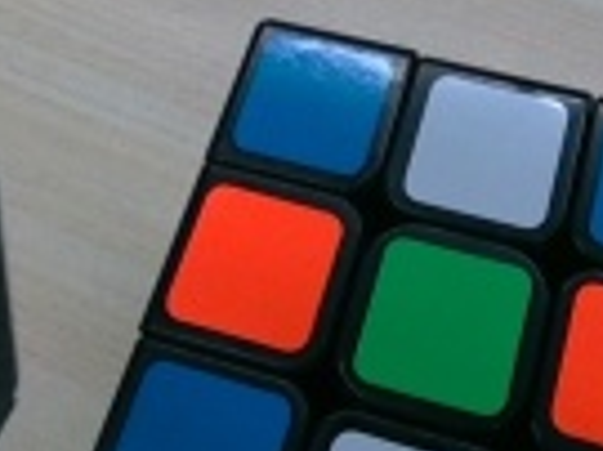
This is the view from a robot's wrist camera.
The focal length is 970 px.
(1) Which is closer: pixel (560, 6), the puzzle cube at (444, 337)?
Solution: Should be the puzzle cube at (444, 337).
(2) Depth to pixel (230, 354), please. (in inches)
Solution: Depth: 3.7 inches.
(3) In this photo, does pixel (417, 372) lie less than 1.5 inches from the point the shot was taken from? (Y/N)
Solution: N.
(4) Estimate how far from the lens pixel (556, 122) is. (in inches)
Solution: Roughly 3.8 inches from the viewpoint.
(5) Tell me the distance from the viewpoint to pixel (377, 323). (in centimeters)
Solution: Its depth is about 9.2 centimeters.
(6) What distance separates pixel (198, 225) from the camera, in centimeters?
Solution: The camera is 9.8 centimeters from pixel (198, 225).
